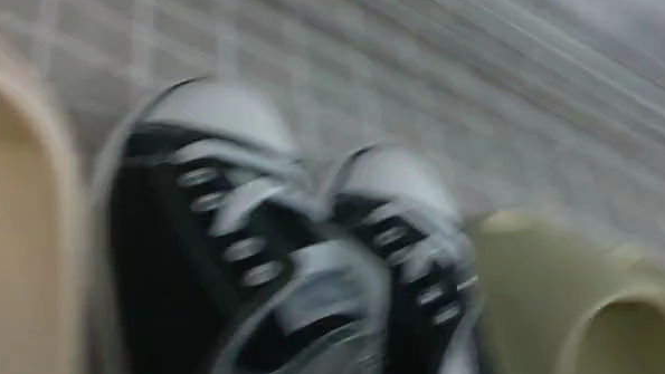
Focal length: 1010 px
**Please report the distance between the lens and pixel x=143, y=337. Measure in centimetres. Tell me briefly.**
Measured from the camera, pixel x=143, y=337 is 36.5 cm away.

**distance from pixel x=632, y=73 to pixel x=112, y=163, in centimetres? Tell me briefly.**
Between pixel x=632, y=73 and pixel x=112, y=163, the distance is 53.4 cm.

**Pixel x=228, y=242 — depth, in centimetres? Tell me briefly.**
Measured from the camera, pixel x=228, y=242 is 37.4 cm away.

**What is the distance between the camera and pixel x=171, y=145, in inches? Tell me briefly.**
The z-distance from the camera to pixel x=171, y=145 is 16.6 in.

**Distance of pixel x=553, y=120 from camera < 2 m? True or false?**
True.

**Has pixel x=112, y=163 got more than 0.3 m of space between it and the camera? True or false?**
True.

